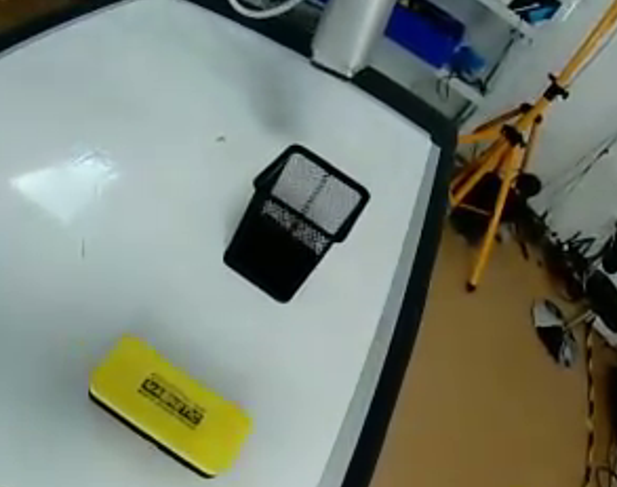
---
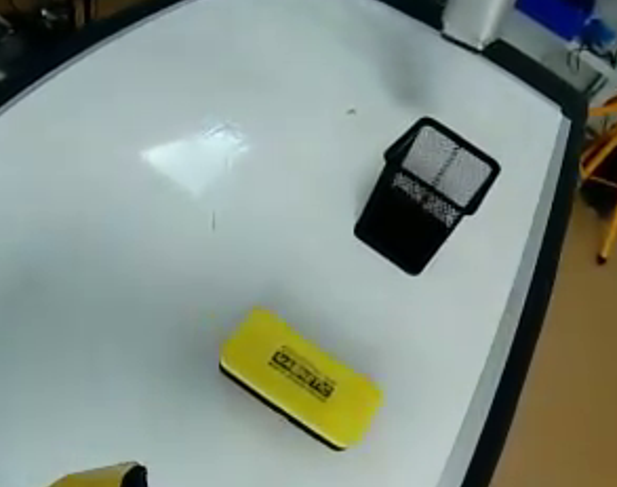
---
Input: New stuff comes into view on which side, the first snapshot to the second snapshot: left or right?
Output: left
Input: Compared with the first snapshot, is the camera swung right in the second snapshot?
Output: no
